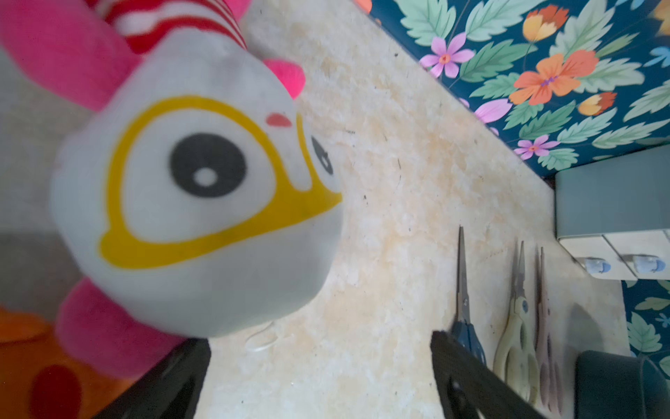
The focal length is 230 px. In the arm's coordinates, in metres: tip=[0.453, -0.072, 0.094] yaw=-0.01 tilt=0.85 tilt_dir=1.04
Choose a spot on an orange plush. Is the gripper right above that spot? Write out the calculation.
Orange plush: at (50, 386)
Spot straight below the gripper: (268, 315)
Offset right in the image ≈ -0.088 m
Offset up in the image ≈ -0.009 m
Image right, in the arm's axes = (cos(yaw), sin(yaw)) = (cos(-0.01), sin(-0.01)) = (1.000, -0.010)
Image up, in the arm's axes = (-sin(yaw), cos(yaw)) = (0.010, 1.000)
Move = offset right × image right + offset up × image up = -0.088 × (1.000, -0.010) + (-0.009) × (0.010, 1.000) = (-0.088, -0.008) m
Target = tip + move = (0.453, -0.072) + (-0.088, -0.008) = (0.365, -0.080) m
Length of the move = √((-0.088)² + (-0.008)²) = 0.088 m
Lined up (within 0.02 m)? 0.088 ≥ 0.02, so no
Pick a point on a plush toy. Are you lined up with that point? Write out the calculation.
Plush toy: at (196, 201)
Spot straight below the gripper: (268, 315)
Offset right in the image ≈ -0.051 m
Offset up in the image ≈ 0.046 m
Image right, in the arm's axes = (cos(yaw), sin(yaw)) = (cos(-0.01), sin(-0.01)) = (1.000, -0.010)
Image up, in the arm's axes = (-sin(yaw), cos(yaw)) = (0.010, 1.000)
Move = offset right × image right + offset up × image up = -0.051 × (1.000, -0.010) + 0.046 × (0.010, 1.000) = (-0.051, 0.047) m
Target = tip + move = (0.453, -0.072) + (-0.051, 0.047) = (0.402, -0.025) m
Length of the move = √((-0.051)² + 0.047²) = 0.069 m
Lined up (within 0.02 m)? 0.069 ≥ 0.02, so no
